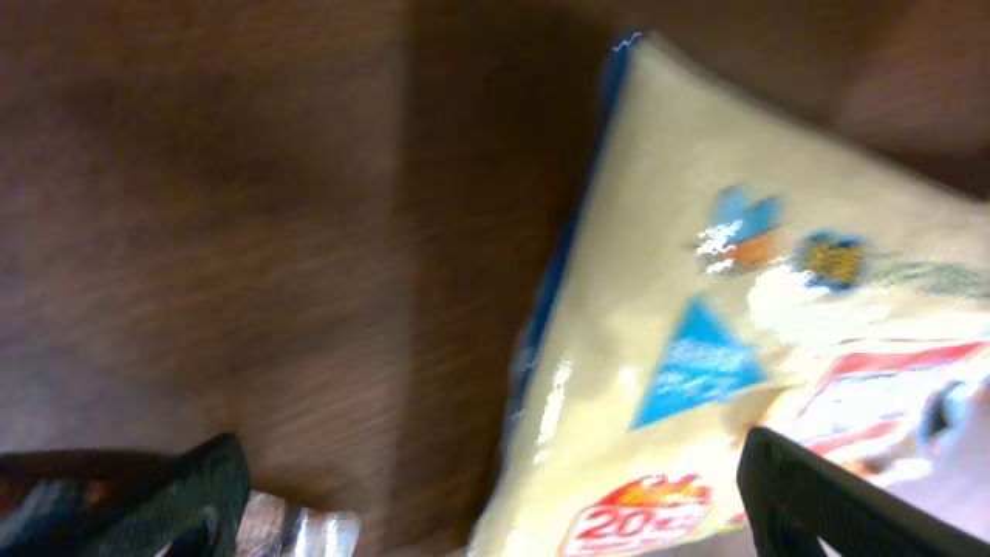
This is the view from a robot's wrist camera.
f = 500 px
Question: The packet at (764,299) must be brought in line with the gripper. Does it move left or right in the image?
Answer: left

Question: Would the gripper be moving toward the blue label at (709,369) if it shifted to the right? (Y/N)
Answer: Y

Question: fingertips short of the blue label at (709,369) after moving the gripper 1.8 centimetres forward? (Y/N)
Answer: Y

